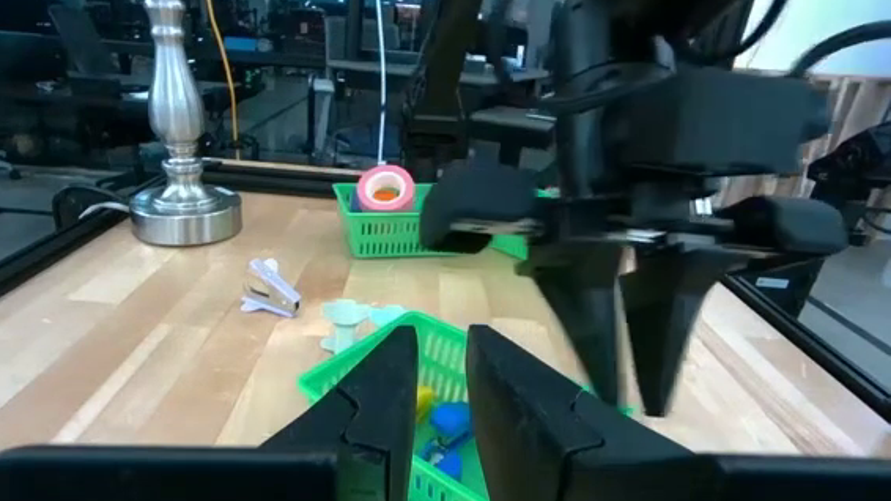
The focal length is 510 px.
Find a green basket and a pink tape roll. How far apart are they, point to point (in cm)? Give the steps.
Green basket: at (381, 232), depth ≈ 55.8 cm
Pink tape roll: at (384, 177), depth ≈ 57.1 cm
Difference in the image plane ≈ 6.2 cm
Depth difference = 57.1 − 55.8 = 1.3 cm
Straight-line distance = √(difference in the image plane² + depth difference²) = √(6.2² + 1.3²) = 6.3 cm
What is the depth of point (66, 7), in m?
2.288
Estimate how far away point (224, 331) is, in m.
0.425
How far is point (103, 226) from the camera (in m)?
0.596
